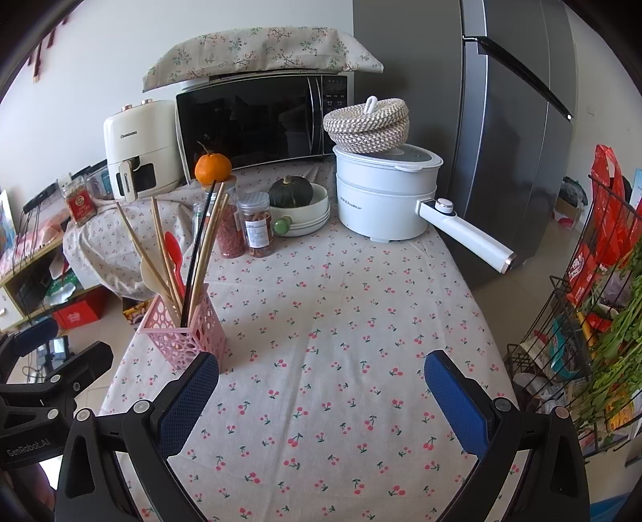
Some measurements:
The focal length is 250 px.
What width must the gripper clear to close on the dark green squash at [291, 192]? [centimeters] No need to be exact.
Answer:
10 cm
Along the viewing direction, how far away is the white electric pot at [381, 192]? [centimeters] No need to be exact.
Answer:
42 cm
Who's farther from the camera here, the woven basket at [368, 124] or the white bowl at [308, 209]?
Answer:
the white bowl
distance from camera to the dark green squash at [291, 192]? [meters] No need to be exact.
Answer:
0.49 m
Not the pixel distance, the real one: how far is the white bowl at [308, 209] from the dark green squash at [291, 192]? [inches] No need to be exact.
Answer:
2 in
